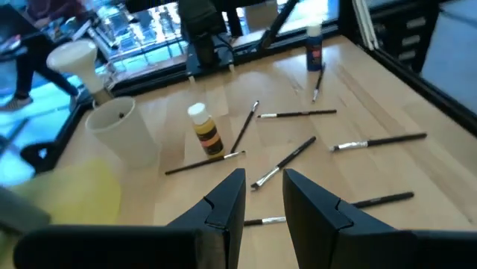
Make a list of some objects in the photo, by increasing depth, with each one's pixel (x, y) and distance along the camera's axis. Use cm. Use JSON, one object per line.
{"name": "gray cylindrical object", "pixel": [17, 214], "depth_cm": 35.4}
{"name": "white plastic cup", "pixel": [118, 123], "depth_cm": 36.3}
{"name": "yellow paint bottle", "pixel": [204, 127], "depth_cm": 36.9}
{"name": "yellow sheet", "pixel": [87, 193], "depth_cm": 41.5}
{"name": "white funnel-shaped object", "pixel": [78, 57], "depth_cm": 46.6}
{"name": "dark blue paint bottle", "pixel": [314, 42], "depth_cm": 49.0}

